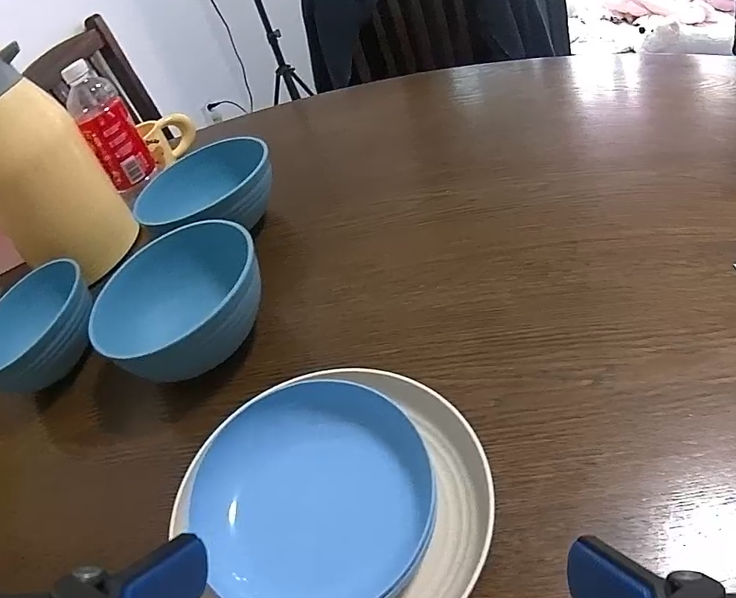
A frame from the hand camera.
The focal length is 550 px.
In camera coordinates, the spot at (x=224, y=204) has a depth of 48.7 cm.
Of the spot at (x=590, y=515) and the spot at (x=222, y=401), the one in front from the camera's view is the spot at (x=590, y=515).
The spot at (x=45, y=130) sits 49.6 cm from the camera.
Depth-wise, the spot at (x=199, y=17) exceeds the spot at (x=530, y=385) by 129.4 cm.
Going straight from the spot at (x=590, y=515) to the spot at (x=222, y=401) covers 27.4 cm.
